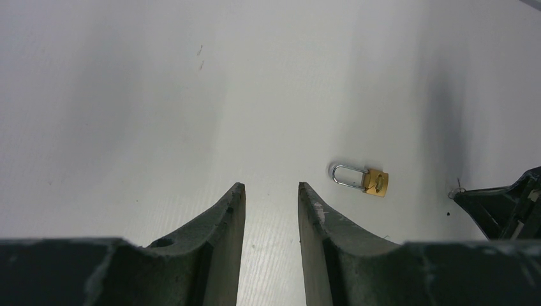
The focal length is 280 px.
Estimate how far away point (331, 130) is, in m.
0.330
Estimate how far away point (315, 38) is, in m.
0.331
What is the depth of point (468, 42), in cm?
39.3
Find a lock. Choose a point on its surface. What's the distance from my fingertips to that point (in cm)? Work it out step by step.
Where the fingertips would meet: pixel (271, 188), depth ≈ 14.9 cm
Lock: pixel (374, 185), depth ≈ 32.8 cm
Ahead = object depth - fingertip depth = 32.8 - 14.9 = 17.9 cm
Right of the fingertips ≈ 12.1 cm
Down from the fingertips ≈ 1.9 cm
Distance = √(ahead² + right² + down²) = √(17.9² + 12.1² + 1.9²) = 21.7 cm
